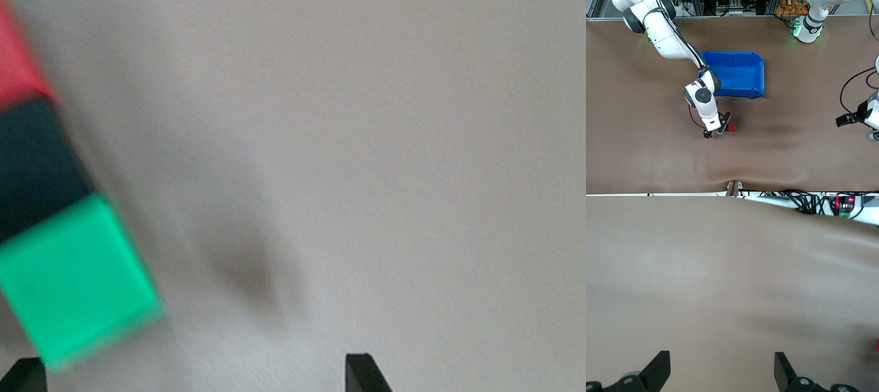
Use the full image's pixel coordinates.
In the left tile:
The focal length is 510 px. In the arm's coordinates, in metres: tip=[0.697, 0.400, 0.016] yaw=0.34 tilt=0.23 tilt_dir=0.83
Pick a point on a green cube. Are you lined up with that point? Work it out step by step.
Green cube: at (74, 279)
Going straight down, the gripper lands at: (189, 344)
Gap right in the picture ≈ -0.036 m
Gap up in the picture ≈ 0.034 m
Picture right, in the arm's axes = (cos(yaw), sin(yaw)) = (cos(0.34), sin(0.34)) = (0.943, 0.333)
Picture up, in the arm's axes = (-sin(yaw), cos(yaw)) = (-0.333, 0.943)
Move = gap right * picture right + gap up * picture up = -0.036 * (0.943, 0.333) + 0.034 * (-0.333, 0.943) = (-0.045, 0.020) m
Target = tip + move = (0.697, 0.400) + (-0.045, 0.020) = (0.652, 0.420) m
Distance to move = sqrt((-0.045)^2 + 0.020^2) = 0.049 m
Lined up (within 0.02 m)? 0.049 >= 0.02, so no
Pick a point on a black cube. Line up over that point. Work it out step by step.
Black cube: at (4, 177)
Going straight down, the gripper lands at: (189, 344)
Gap right in the picture ≈ -0.052 m
Gap up in the picture ≈ 0.061 m
Picture right, in the arm's axes = (cos(yaw), sin(yaw)) = (cos(0.34), sin(0.34)) = (0.943, 0.333)
Picture up, in the arm's axes = (-sin(yaw), cos(yaw)) = (-0.333, 0.943)
Move = gap right * picture right + gap up * picture up = -0.052 * (0.943, 0.333) + 0.061 * (-0.333, 0.943) = (-0.069, 0.040) m
Target = tip + move = (0.697, 0.400) + (-0.069, 0.040) = (0.628, 0.440) m
Distance to move = sqrt((-0.069)^2 + 0.040^2) = 0.080 m
Already lined up (within 0.02 m)? 0.080 >= 0.02, so no
